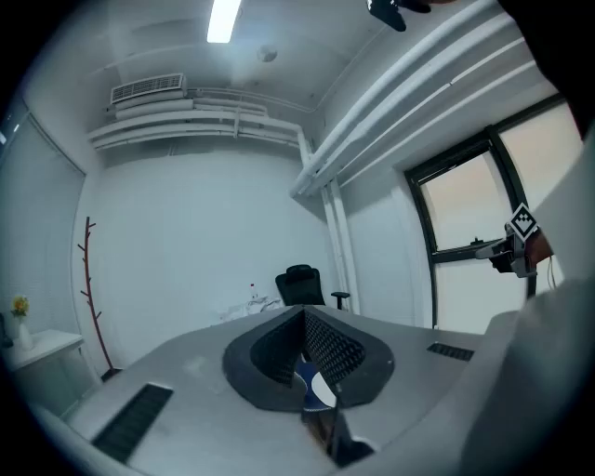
sensor-to-point (337, 169) distance (m): 1.4
depth of point (338, 203) (m): 1.5
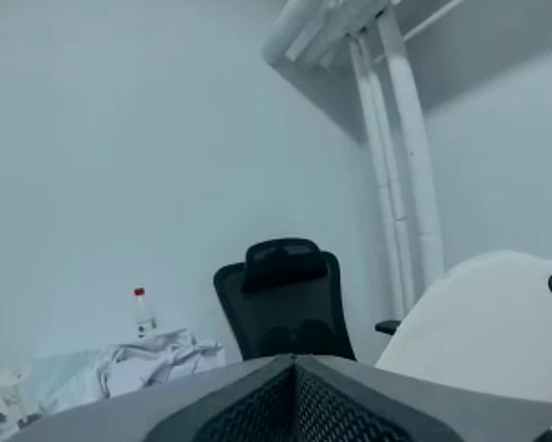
sensor-to-point (429, 49) distance (m): 1.0
depth of point (167, 80) (m): 1.1
